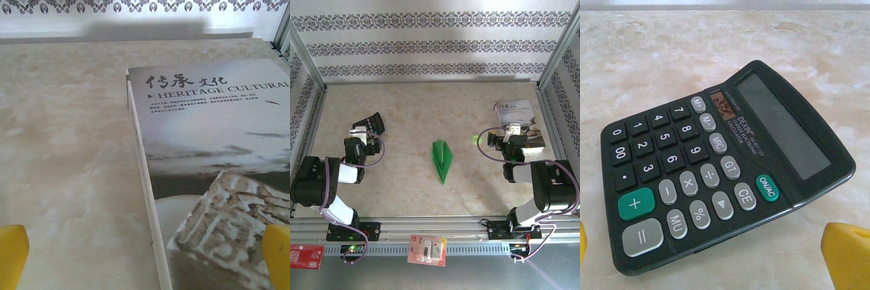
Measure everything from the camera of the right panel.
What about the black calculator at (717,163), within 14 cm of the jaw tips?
yes
